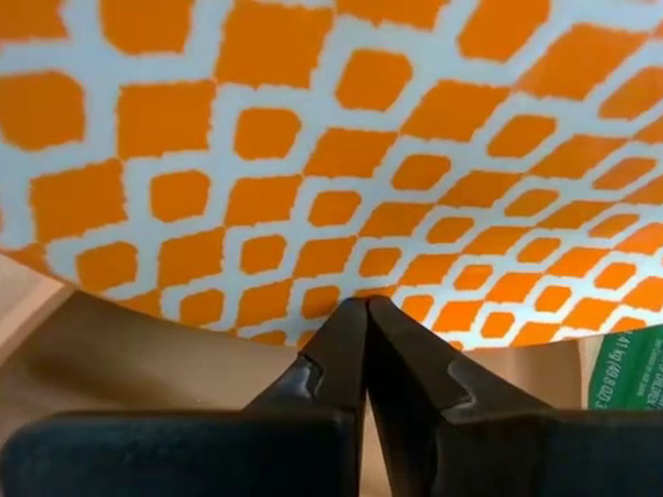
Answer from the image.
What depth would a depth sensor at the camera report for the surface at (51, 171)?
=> That's 70 mm.
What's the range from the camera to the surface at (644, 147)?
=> About 97 mm.
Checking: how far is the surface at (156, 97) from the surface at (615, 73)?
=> Close to 81 mm.
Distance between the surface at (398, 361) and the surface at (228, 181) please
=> They're about 43 mm apart.
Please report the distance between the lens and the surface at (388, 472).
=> The camera is 83 mm from the surface at (388, 472).
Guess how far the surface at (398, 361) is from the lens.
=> 74 mm, roughly.
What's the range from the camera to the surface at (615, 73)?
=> About 84 mm.
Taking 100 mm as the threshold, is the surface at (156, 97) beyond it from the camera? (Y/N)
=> N
